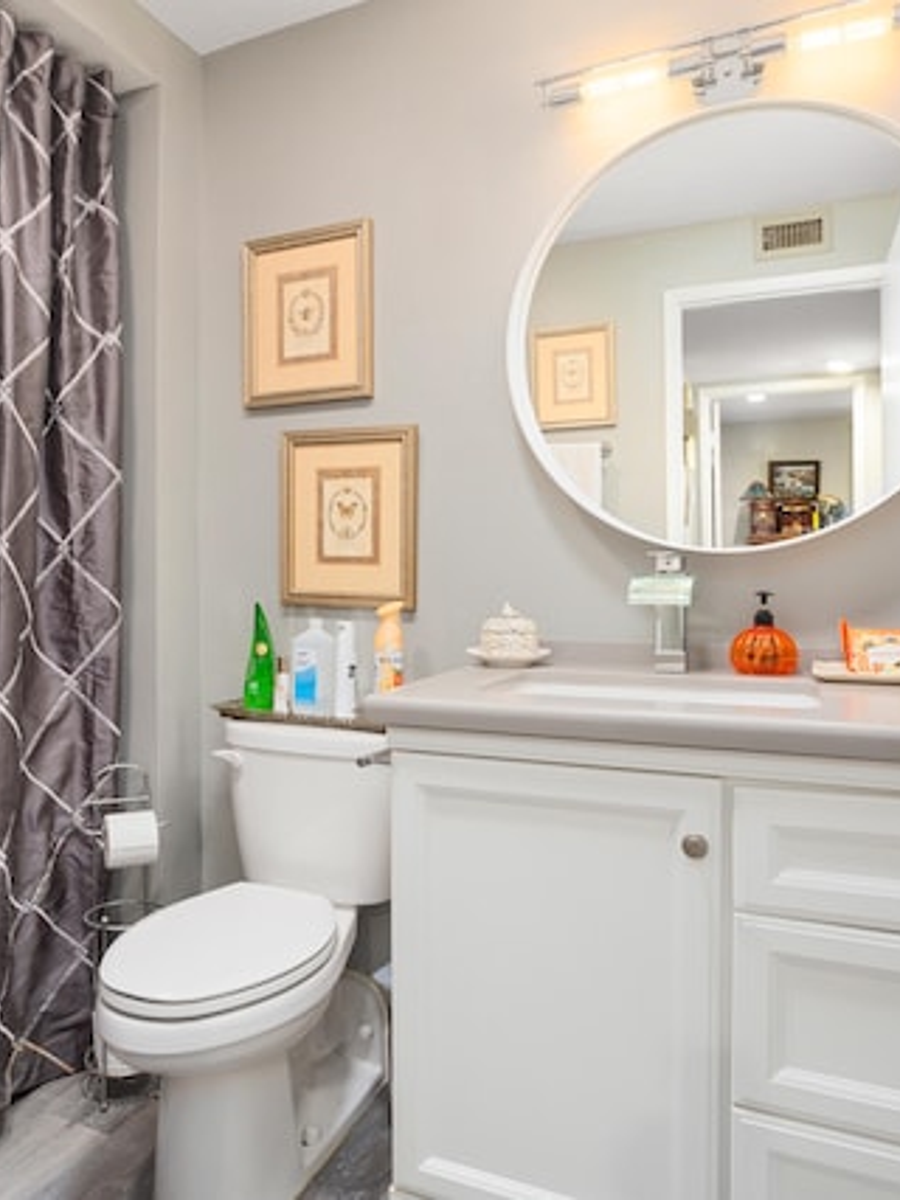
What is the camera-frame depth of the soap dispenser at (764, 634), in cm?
157.3
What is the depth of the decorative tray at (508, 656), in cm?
172.8
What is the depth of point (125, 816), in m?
1.901
